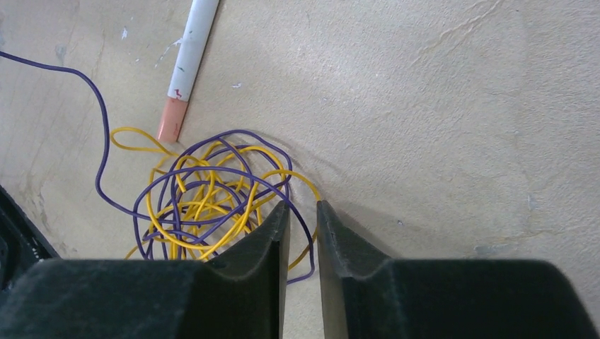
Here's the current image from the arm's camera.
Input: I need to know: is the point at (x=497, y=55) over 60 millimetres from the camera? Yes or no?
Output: Yes
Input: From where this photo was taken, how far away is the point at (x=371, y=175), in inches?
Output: 5.9
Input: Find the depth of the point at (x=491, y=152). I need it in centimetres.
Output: 12.6
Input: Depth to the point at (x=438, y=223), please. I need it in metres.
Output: 0.139
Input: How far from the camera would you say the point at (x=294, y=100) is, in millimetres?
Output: 163
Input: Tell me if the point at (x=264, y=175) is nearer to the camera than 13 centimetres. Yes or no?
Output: No
